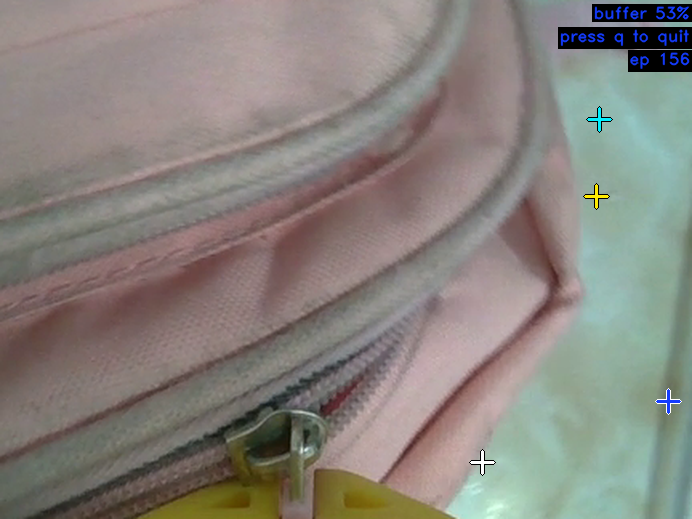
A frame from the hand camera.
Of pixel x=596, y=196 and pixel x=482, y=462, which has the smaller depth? Pixel x=482, y=462.
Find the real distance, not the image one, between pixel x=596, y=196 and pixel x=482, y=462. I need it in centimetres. Roughly 11.4 centimeters.
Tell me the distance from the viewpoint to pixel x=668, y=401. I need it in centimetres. Roughly 23.3 centimeters.
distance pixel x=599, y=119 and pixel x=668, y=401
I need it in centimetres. Roughly 11.3 centimeters.
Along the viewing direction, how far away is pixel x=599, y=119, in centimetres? Roughly 26.5 centimeters.
